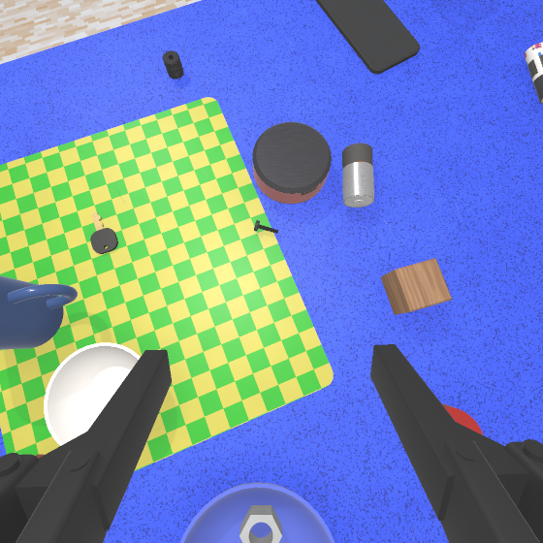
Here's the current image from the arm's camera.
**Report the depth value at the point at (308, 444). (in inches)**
About 12.2 inches.

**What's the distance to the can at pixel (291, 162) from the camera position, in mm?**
334 millimetres from the camera.

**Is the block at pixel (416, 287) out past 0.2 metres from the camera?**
yes

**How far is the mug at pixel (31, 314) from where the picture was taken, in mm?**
Somewhere near 285 millimetres.

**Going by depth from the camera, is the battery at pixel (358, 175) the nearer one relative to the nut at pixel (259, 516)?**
no

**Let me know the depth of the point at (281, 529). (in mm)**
Maybe 282 millimetres.

